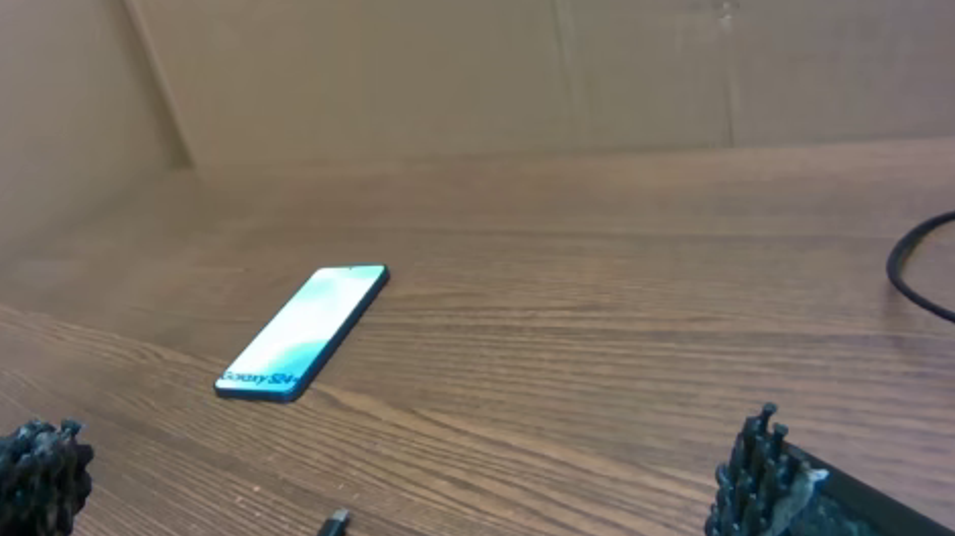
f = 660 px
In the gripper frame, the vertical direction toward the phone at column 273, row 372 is down.
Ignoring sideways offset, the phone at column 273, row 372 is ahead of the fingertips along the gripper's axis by 302 mm.
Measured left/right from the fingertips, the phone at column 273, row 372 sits 97 mm left.
